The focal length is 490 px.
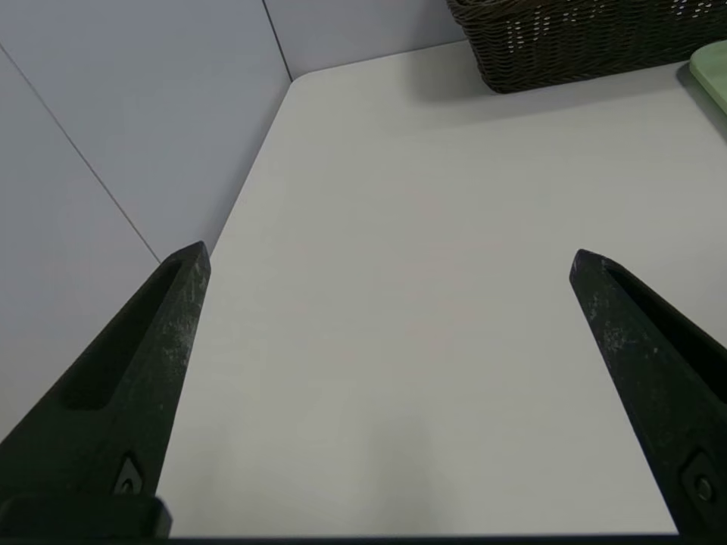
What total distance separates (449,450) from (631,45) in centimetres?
40.9

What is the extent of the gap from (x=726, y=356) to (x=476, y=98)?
468 mm

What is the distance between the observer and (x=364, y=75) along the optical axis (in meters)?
0.63

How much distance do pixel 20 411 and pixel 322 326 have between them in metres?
0.18

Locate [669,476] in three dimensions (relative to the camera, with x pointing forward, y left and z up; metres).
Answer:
(0.086, -0.054, -0.036)

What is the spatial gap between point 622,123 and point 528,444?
305 mm

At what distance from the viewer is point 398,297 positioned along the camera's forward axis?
337mm

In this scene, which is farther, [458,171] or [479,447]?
[458,171]

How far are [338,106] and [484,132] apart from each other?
20.1cm

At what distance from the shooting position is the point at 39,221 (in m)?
0.28

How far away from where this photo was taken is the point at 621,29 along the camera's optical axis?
433 millimetres

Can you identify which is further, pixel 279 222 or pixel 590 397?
pixel 279 222

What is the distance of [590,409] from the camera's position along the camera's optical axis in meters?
0.25

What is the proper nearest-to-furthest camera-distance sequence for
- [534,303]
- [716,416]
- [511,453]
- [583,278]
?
[716,416] → [583,278] → [511,453] → [534,303]

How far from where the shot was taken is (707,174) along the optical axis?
0.35 meters

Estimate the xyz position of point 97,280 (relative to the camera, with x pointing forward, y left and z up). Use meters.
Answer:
(0.321, 0.177, -0.005)

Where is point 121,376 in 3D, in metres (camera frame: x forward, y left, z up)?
(0.081, 0.041, -0.017)

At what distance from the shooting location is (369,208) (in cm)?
42.0

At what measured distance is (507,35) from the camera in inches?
17.32

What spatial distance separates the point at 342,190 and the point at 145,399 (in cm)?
38.1

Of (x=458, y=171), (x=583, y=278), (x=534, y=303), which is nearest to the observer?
(x=583, y=278)

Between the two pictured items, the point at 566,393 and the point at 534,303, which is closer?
the point at 566,393

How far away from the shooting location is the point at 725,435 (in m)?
0.07
